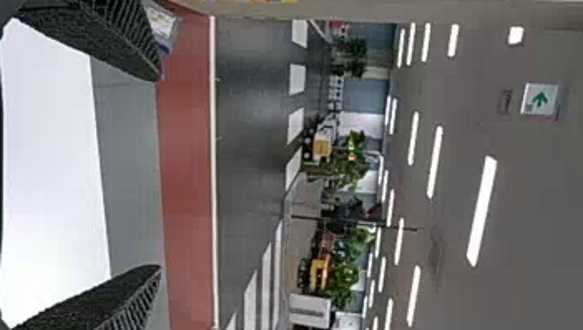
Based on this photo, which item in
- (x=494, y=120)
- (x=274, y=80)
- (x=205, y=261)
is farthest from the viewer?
(x=274, y=80)

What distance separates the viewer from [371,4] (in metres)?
1.971

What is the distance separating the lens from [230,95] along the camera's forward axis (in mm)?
3491

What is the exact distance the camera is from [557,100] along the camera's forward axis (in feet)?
8.508

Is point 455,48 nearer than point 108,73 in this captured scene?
No

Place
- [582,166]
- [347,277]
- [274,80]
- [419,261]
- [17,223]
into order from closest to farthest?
[17,223] → [582,166] → [274,80] → [419,261] → [347,277]

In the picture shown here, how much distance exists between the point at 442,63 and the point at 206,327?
5.795 meters

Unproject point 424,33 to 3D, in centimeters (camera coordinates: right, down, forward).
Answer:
(312.5, -308.1, 836.7)

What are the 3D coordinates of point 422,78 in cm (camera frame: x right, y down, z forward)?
(302.0, -198.4, 818.6)

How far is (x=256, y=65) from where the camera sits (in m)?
4.337

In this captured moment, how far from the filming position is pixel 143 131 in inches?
80.82

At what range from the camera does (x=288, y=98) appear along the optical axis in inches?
258.05

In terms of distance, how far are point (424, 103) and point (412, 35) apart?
124.28 inches

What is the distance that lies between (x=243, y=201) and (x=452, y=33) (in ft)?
14.772

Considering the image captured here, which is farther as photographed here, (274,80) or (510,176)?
(274,80)

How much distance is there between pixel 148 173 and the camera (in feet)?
7.034

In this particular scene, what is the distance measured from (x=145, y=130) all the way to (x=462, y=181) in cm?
414.0

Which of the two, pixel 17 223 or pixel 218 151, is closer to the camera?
pixel 17 223

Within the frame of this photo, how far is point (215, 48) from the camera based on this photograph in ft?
9.948

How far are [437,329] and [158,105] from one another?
16.676 ft

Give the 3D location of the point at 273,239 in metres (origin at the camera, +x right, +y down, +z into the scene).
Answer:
(-0.307, 1.288, 6.185)

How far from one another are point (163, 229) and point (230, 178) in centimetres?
133.3

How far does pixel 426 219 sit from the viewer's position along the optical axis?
21.553ft
